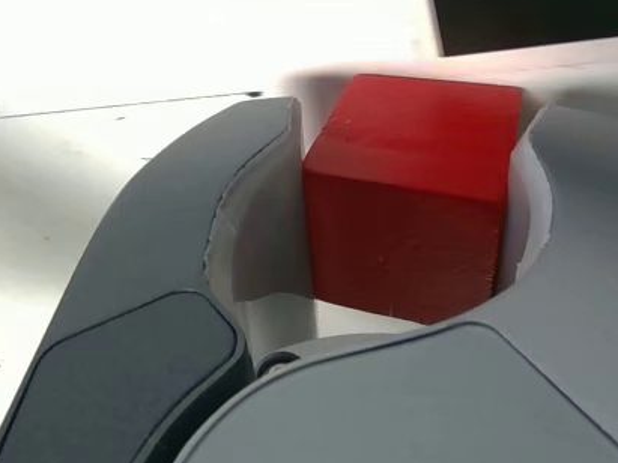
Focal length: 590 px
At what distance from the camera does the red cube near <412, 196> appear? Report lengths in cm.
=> That's 11.1 centimetres.
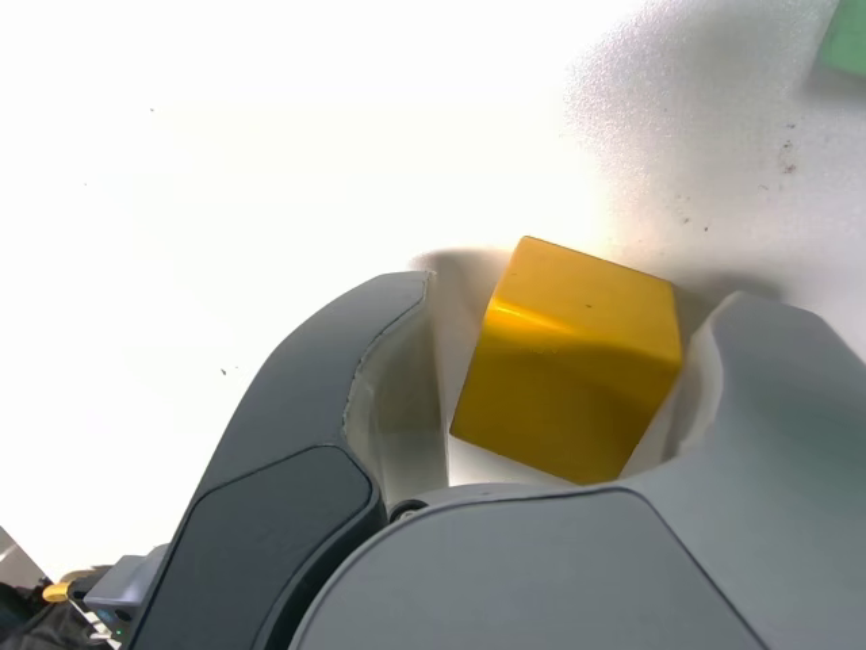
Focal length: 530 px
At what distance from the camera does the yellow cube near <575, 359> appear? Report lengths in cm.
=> That's 10.7 centimetres.
